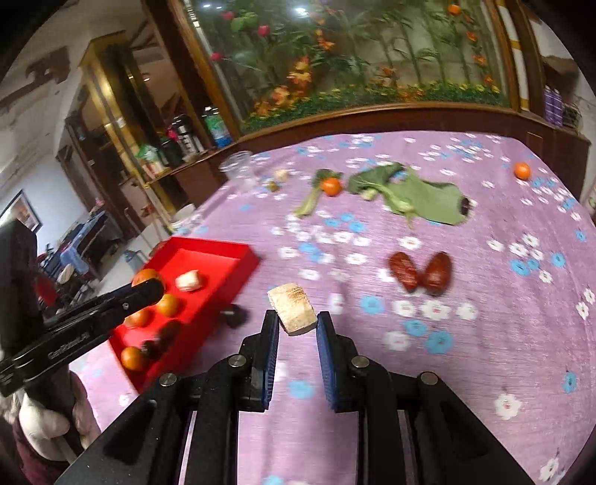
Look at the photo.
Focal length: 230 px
Tell me how far into the scene the spot at pixel (354, 126) sits, measured from the camera. [centimeters] Answer in JSON. Answer: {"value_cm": 107.7}
Tell me how far into the scene the spot at pixel (303, 195) sits, measured from the camera. [centimeters] Answer in JSON. Answer: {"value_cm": 41.1}
Tell me how far into the scene the spot at pixel (472, 326) sits, measured from the camera. [centimeters] Answer in JSON. Answer: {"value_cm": 15.1}
